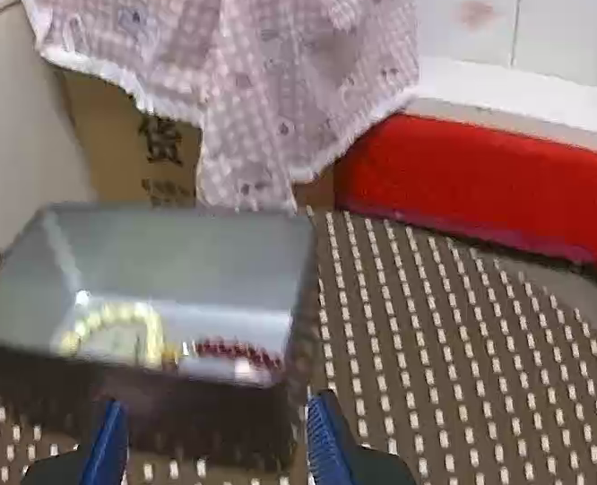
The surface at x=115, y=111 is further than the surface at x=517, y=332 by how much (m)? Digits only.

0.742

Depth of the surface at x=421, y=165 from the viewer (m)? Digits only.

1.280

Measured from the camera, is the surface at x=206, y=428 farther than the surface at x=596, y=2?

no

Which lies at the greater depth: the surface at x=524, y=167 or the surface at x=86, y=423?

surface at x=524, y=167

